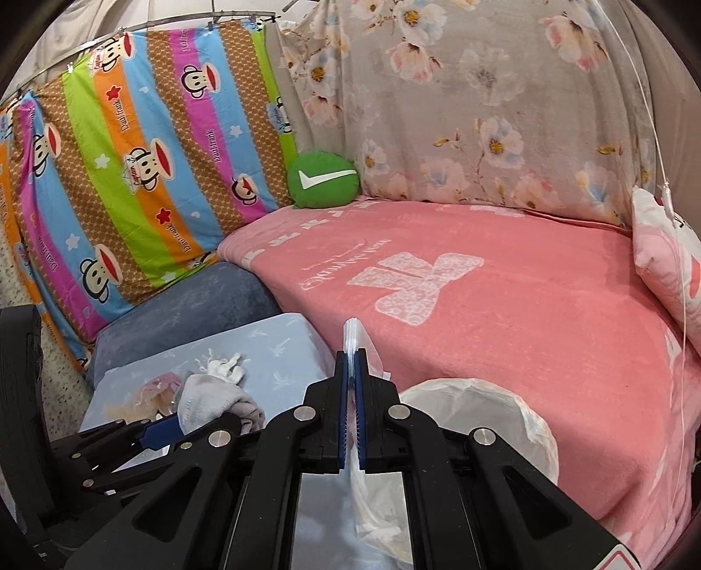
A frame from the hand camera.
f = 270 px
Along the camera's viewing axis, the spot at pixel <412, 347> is 40.6 cm out.
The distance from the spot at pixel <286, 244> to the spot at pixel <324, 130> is 66.9 cm.
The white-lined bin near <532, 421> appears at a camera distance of 25.2 cm.
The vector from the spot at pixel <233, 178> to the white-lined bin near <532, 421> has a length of 122.0 cm.
